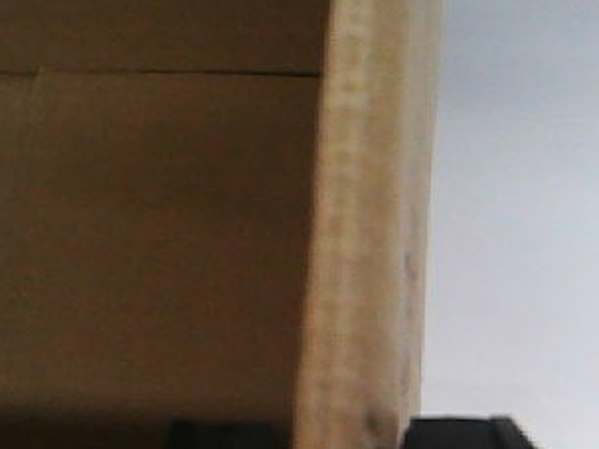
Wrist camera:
Compare the depth of point (x=165, y=366) and point (x=550, y=277); which is closer to the camera?
Options: point (x=165, y=366) | point (x=550, y=277)
point (x=165, y=366)
Depth of point (x=269, y=119) from the viewer?
Options: 26.5 inches | 15.0 inches
15.0 inches
How far away does point (x=87, y=186) sit from the point where this was shot?
Options: 15.0 inches | 22.7 inches
15.0 inches
Say the depth of point (x=125, y=101).
Options: 15.2 inches | 8.6 inches | 4.9 inches
15.2 inches
